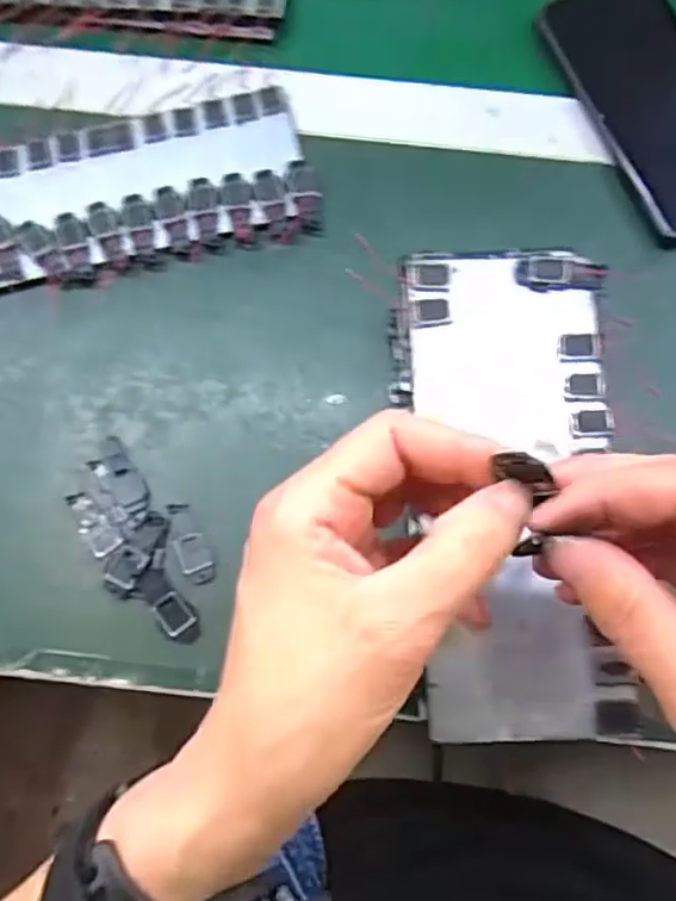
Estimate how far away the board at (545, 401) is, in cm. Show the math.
Edge pixels: (490, 252), (530, 743)
Real size ≈ 20.3 cm
Size in pixels = √((530 - 490)² + (743 - 252)²) = 493 px
Focal length ≈ 720 px
Distance from the camera = focal length × real size / size in pixels = 720 × 20.3 / 493 = 29.6 cm
